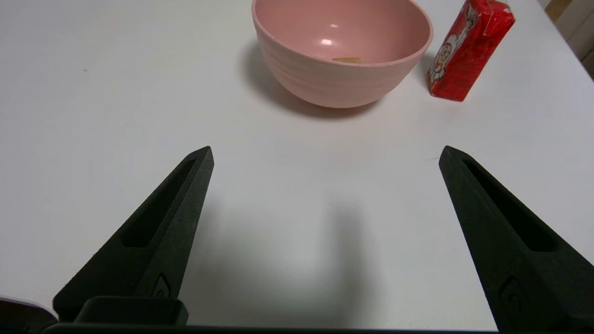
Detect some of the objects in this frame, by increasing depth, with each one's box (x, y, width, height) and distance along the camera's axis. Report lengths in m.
red juice box: [428, 0, 87, 101], 0.248 m
pink bowl: [252, 0, 181, 108], 0.317 m

